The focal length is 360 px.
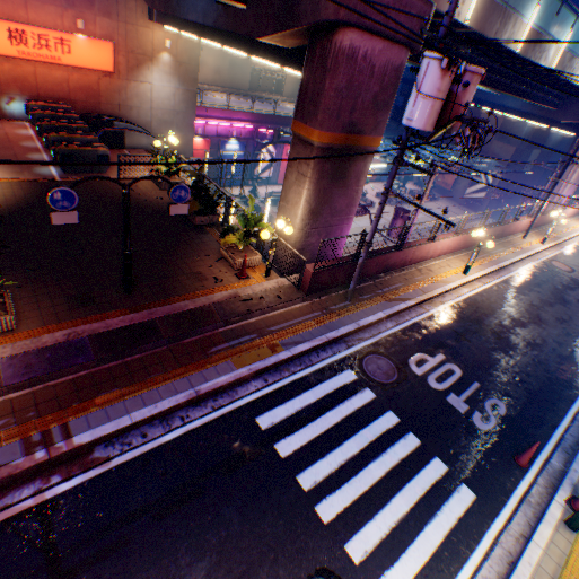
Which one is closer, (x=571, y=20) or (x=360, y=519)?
(x=360, y=519)

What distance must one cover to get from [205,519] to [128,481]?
159cm

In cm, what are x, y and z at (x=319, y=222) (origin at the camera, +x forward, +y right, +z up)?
(1322, 116, 250)

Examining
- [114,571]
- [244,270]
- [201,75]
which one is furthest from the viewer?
[201,75]

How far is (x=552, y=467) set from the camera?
8930mm

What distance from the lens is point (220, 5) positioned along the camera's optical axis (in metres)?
12.4

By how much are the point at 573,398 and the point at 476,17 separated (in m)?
14.2

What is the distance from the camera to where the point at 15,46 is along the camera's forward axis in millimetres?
18258

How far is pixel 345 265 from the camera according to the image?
12.8 m

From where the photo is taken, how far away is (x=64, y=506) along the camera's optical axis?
6572 millimetres

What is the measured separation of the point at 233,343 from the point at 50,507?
476 cm

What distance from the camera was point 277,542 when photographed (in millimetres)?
6663

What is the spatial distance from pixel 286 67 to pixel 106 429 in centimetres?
1231

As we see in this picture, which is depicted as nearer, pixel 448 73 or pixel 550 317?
pixel 448 73

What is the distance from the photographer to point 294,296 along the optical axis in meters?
12.2

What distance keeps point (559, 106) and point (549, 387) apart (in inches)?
1212

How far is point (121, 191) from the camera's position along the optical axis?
15765mm

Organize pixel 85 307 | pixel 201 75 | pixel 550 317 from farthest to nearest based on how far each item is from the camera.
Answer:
pixel 201 75
pixel 550 317
pixel 85 307

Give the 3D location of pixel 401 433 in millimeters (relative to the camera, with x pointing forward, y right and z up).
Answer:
(8938, 2765, -3512)

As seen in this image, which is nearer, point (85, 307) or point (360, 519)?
point (360, 519)

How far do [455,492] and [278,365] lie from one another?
4996 millimetres

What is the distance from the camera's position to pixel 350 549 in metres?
6.77

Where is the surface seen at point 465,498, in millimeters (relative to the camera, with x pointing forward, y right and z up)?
(7911, 3842, -4503)
